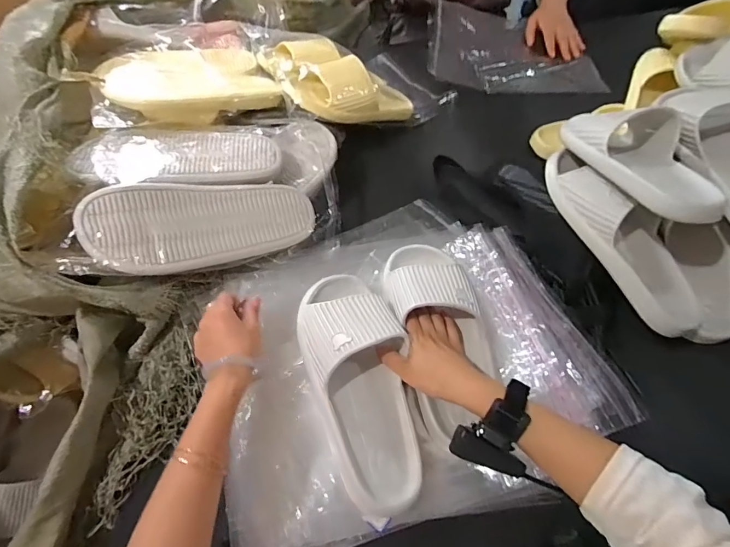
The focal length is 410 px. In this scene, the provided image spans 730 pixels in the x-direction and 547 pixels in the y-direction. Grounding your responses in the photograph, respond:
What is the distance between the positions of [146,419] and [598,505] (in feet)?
1.52

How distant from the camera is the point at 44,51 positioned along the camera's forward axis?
0.60 m

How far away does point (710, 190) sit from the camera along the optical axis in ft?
1.54

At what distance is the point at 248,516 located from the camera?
393 mm

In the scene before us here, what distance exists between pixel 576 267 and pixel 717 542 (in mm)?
326

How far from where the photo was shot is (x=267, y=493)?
1.347ft

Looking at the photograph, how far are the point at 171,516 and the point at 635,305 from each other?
541 mm

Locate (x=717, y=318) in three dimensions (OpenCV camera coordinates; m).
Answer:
(0.433, 0.057, 0.536)

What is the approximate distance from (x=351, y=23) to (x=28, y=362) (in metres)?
1.35

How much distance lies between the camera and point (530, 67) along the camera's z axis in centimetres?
88.2

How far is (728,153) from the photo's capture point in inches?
22.79

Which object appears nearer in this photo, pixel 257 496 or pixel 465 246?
pixel 257 496

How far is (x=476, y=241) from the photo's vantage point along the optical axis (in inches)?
23.13

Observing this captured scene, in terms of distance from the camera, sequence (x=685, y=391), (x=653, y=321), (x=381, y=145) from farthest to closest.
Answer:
1. (x=685, y=391)
2. (x=381, y=145)
3. (x=653, y=321)

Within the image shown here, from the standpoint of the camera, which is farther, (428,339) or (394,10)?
(394,10)

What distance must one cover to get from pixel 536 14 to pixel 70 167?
1.01m

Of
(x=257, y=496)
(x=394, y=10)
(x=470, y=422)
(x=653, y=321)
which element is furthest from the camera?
(x=394, y=10)

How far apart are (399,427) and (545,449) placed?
0.14m

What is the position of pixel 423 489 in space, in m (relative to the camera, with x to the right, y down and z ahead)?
(0.063, 0.235, 0.438)

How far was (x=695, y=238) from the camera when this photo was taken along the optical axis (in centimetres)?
56.5

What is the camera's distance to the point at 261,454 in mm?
433

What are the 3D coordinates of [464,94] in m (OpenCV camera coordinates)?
(0.187, -0.342, 0.824)
